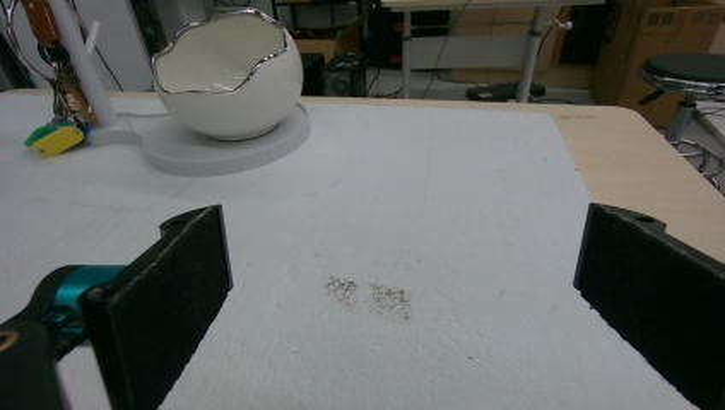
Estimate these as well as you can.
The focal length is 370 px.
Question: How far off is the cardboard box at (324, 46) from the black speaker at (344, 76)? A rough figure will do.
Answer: Measured point to point, the black speaker at (344, 76) and the cardboard box at (324, 46) are 82 centimetres apart.

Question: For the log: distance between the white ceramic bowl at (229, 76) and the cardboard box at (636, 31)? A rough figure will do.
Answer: The Euclidean distance from the white ceramic bowl at (229, 76) to the cardboard box at (636, 31) measures 195 centimetres.

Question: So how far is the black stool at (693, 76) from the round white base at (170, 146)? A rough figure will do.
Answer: The direct distance between the black stool at (693, 76) and the round white base at (170, 146) works out to 137 centimetres.

